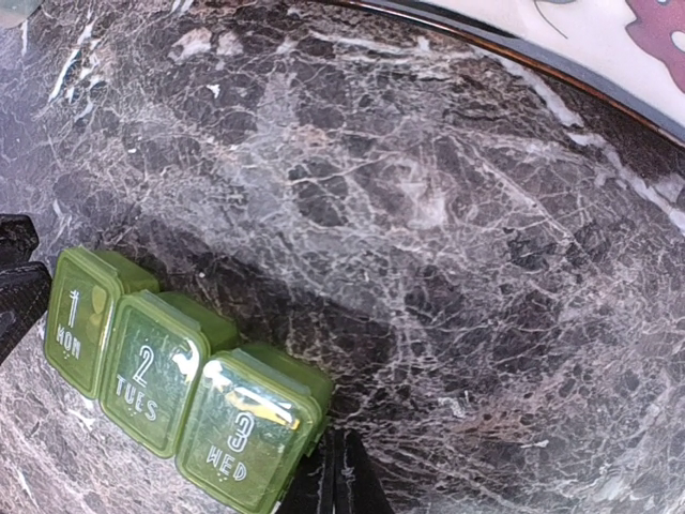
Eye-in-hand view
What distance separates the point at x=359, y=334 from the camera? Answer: ~9.4 centimeters
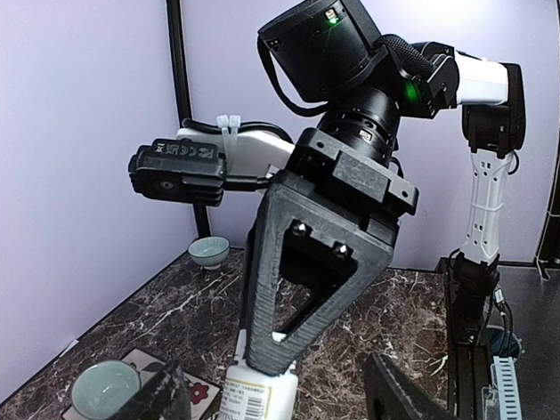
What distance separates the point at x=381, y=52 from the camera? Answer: ~18.1 centimeters
